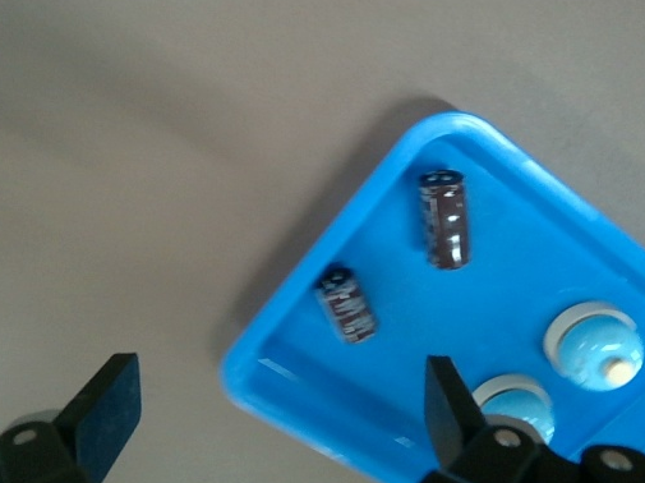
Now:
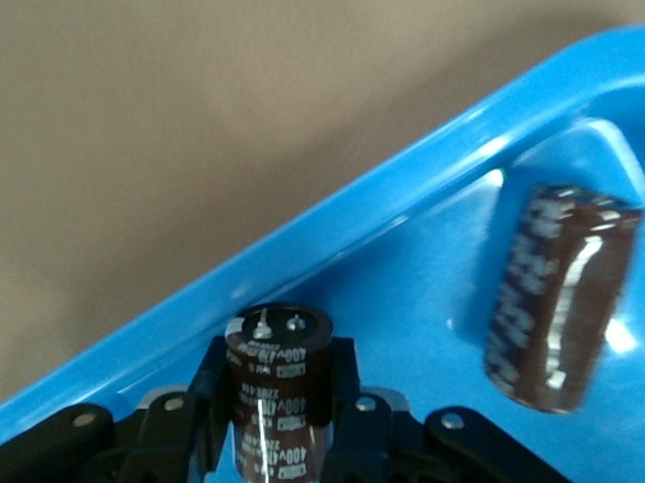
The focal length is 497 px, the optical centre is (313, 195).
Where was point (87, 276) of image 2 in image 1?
[233, 284]
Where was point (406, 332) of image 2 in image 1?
[389, 255]
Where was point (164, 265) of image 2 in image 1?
[268, 266]
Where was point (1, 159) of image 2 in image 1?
[175, 246]
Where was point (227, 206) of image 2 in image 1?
[288, 229]
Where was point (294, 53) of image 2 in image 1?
[295, 154]
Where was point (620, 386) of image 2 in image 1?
[492, 244]
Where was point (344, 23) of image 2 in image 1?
[312, 135]
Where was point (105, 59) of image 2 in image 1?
[210, 186]
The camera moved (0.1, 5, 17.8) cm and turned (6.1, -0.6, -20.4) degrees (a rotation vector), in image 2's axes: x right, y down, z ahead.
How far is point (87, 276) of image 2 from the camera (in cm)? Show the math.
Match in image 1: (233, 284)
Lens distortion: small
Corrected for the turn = (233, 284) rotated by (-6.1, 0.6, 20.4) degrees = (201, 305)
Disparity in x = 201 - 87 = 114 px
Pixels from centre = 201 - 313 = -112 px
Depth = (focal length × move right - pixels from centre × move ahead) / disparity = (497 × 0.1 - (-112) × 17.8) / 114 = (49.7 - (-1993.6)) / 114 = 2043.3 / 114 = 17.9 cm
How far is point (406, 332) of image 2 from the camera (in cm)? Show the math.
Match in image 1: (389, 255)
Lens distortion: small
Corrected for the turn = (389, 255) rotated by (-6.1, 0.6, 20.4) degrees = (360, 333)
Disparity in x = 360 - 406 = -46 px
Pixels from centre = 360 - 313 = 47 px
Depth = (focal length × move right - pixels from centre × move ahead) / disparity = (497 × 0.1 - 47 × 17.8) / (-46) = (49.7 - 836.6) / (-46) = -786.9 / (-46) = 17.1 cm
